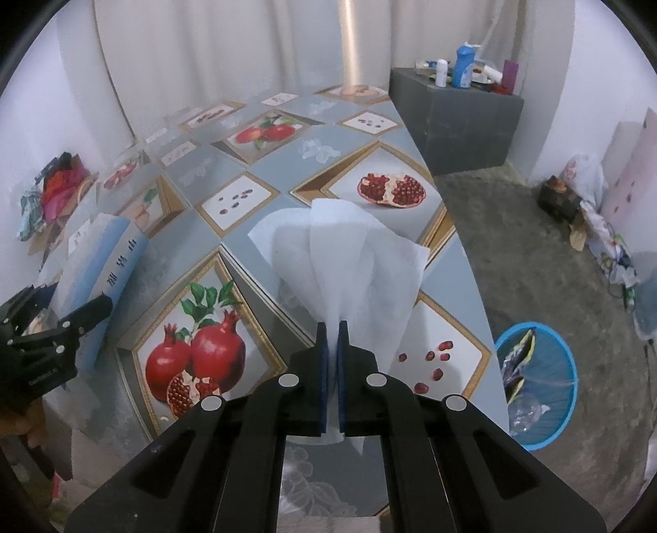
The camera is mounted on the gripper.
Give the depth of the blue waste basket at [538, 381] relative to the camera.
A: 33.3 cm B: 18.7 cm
A
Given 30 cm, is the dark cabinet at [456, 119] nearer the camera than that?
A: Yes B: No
B
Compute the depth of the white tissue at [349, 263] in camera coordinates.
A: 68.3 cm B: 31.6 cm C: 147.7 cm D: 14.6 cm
D
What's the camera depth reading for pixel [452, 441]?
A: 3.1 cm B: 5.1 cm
B
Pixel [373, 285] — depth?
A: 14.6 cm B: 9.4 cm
A
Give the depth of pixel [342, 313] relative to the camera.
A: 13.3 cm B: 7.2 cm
A
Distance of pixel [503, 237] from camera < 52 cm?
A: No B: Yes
A
